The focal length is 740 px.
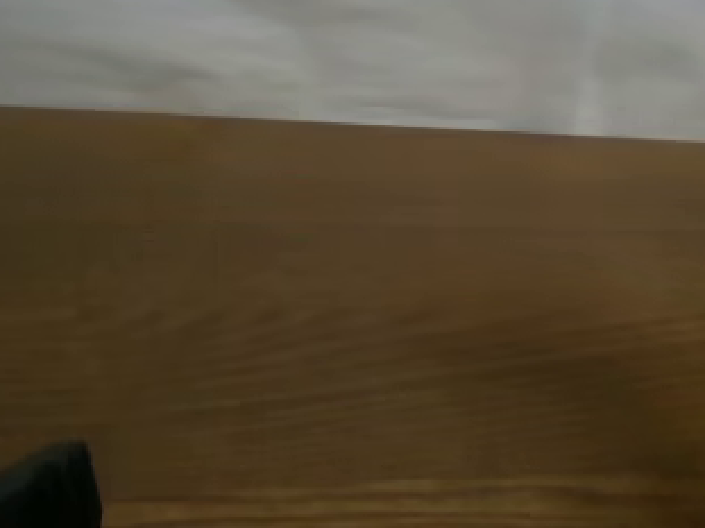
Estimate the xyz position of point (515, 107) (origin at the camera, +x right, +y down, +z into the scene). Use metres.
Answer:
(0.147, -0.140, 0.639)

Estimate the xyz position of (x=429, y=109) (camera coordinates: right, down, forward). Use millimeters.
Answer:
(69, -136, 638)

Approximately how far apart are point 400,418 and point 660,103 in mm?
447

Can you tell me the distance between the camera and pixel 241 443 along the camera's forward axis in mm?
335

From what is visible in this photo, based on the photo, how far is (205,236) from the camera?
1.550ft

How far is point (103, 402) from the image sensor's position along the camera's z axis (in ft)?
1.154

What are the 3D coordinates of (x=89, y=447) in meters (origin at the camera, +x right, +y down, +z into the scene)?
(-0.109, 0.077, 0.330)

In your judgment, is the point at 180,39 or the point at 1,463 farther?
the point at 180,39

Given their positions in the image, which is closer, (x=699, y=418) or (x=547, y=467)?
(x=547, y=467)

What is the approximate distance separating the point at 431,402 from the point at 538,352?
73 millimetres

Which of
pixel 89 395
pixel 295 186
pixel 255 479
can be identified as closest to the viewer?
pixel 255 479

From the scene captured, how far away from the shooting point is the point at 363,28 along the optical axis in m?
0.594

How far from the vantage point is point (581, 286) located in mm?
451

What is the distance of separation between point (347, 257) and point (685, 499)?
0.773 ft

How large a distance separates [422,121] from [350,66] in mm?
81

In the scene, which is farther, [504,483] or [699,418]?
[699,418]

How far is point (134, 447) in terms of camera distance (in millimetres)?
331

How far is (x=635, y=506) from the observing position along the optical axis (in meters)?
0.314

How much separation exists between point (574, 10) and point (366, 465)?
1.436 ft

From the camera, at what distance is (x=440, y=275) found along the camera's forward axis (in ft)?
1.481

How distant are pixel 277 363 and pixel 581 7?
408 mm

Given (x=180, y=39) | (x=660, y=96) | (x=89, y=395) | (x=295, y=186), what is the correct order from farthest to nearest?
(x=660, y=96) → (x=180, y=39) → (x=295, y=186) → (x=89, y=395)

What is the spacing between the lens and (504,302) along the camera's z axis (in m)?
0.432
